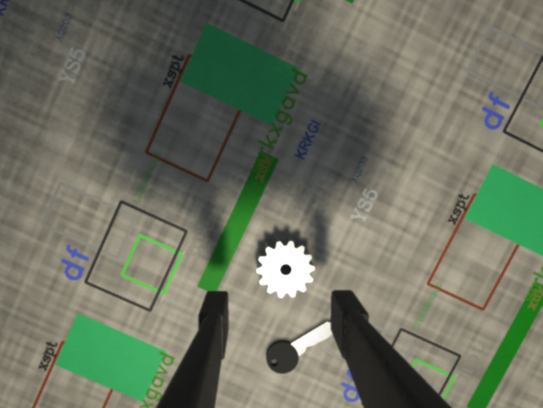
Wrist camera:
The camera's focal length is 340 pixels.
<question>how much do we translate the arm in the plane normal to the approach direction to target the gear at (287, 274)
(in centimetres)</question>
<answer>right: 0.6 cm / up: 0.6 cm</answer>
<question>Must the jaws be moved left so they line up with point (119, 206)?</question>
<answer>yep</answer>
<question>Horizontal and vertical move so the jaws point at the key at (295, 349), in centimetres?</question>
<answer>right: 1.2 cm / down: 4.0 cm</answer>
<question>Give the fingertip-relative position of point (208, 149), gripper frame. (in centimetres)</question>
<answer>left: 3.6 cm / up: 7.1 cm / forward: 4.2 cm</answer>
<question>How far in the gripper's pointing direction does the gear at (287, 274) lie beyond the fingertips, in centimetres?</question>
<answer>2.9 cm</answer>
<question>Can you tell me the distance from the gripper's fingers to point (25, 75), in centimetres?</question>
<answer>17.5 cm</answer>
